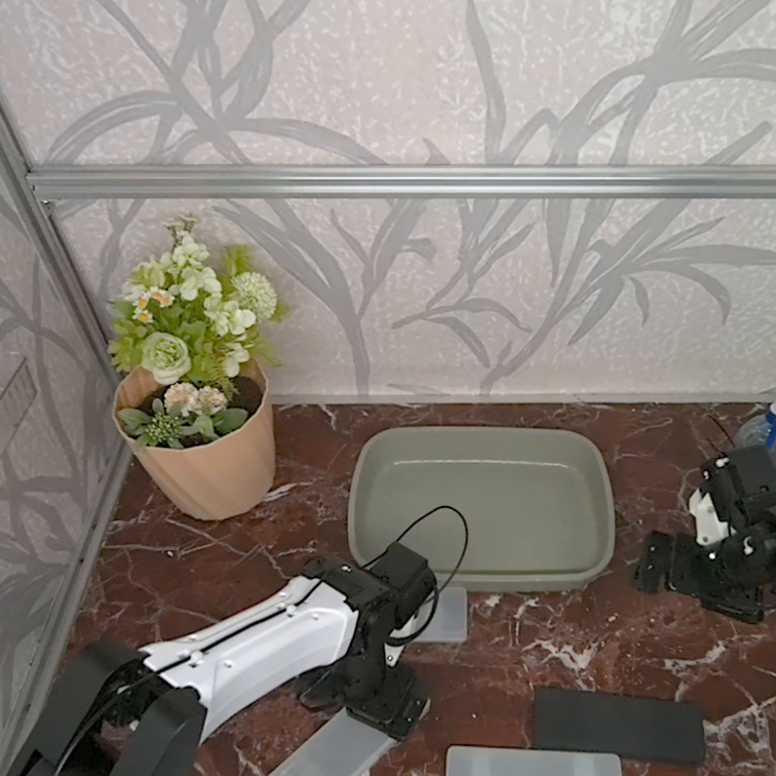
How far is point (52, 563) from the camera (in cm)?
106.5
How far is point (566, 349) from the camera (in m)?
1.210
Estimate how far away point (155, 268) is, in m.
0.898
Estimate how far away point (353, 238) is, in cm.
105.2
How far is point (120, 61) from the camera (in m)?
0.867
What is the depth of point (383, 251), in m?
1.067
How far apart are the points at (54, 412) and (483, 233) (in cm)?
65.7
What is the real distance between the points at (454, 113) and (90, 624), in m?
0.795
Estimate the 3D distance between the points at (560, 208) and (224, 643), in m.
0.745
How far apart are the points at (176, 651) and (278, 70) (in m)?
0.694
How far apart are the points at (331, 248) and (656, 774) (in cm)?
79.8
